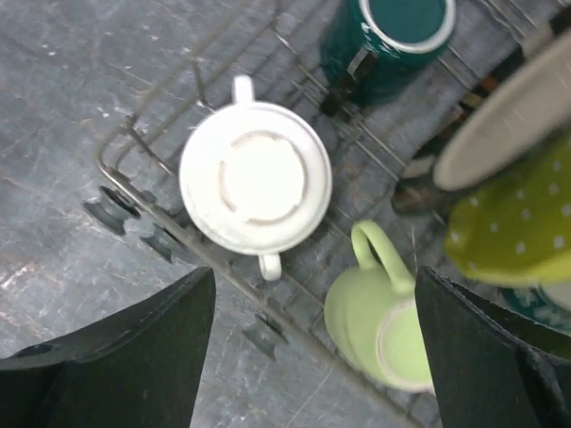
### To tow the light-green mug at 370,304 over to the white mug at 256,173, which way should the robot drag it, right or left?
Left

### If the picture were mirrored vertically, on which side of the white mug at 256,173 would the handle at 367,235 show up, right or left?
Right

